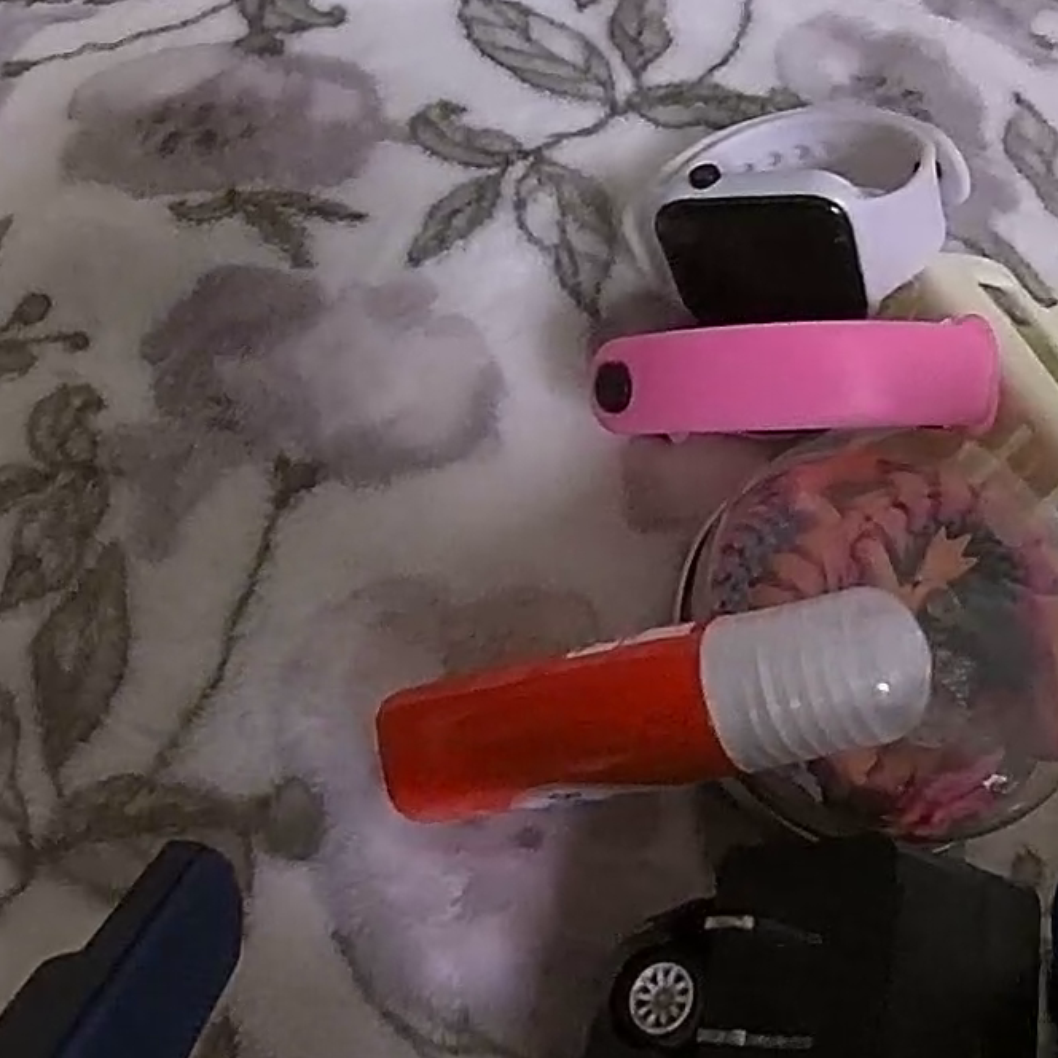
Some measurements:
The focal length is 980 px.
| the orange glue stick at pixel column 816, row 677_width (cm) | 1.8 |
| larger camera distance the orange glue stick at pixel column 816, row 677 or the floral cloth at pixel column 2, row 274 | floral cloth |
